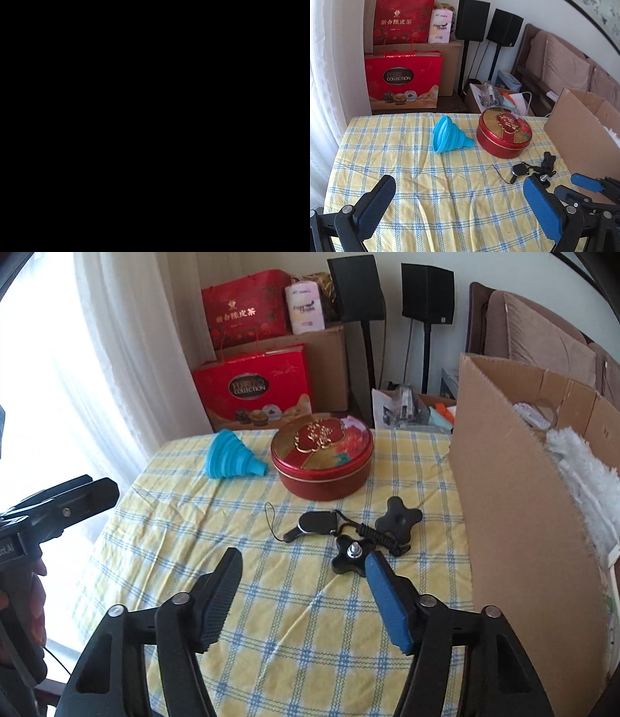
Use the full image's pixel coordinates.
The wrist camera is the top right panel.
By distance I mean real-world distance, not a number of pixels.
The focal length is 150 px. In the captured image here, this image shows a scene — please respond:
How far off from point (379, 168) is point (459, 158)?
143 mm

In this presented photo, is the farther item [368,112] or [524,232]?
[368,112]

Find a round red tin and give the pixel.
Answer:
(504,135)

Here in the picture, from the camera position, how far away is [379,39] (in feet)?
1.503

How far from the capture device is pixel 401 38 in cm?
49.0

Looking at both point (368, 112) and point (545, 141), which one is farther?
point (368, 112)

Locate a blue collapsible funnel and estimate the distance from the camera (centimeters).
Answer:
(449, 134), 24.5 centimeters

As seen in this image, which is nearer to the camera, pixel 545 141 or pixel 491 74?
pixel 545 141

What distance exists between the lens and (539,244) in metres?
0.164

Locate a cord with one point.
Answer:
(518, 170)

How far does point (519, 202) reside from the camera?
0.729ft

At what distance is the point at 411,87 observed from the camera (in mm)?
561

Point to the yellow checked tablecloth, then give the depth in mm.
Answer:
(435, 209), 193 mm

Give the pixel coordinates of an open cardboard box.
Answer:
(591,132)

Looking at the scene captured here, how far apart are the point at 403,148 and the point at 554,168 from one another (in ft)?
1.045

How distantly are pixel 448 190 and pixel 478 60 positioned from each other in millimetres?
966

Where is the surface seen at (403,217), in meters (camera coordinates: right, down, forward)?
(-0.084, 0.124, 0.171)

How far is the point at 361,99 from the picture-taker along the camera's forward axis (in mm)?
414

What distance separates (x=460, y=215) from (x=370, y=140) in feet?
0.699

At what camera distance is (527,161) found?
0.297 m

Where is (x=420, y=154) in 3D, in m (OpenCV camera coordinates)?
(-0.078, 0.050, 0.259)

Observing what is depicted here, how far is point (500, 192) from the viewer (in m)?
0.231
